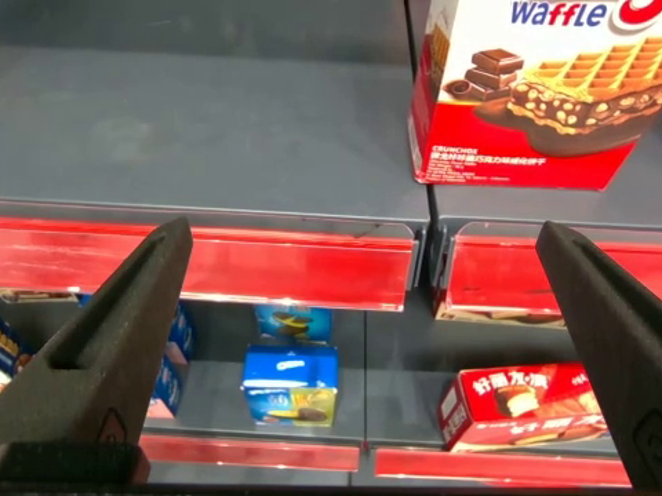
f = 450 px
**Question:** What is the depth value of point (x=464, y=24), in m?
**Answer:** 0.166 m.

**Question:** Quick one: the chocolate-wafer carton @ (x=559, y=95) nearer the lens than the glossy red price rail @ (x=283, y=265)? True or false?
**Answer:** true

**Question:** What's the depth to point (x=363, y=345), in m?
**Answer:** Roughly 0.611 m.

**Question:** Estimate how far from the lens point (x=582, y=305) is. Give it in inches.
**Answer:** Depth: 4.0 in.

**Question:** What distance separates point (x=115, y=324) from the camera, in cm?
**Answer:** I'd say 8.4 cm.

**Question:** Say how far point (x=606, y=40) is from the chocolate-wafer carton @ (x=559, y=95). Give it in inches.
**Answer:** 1.0 in

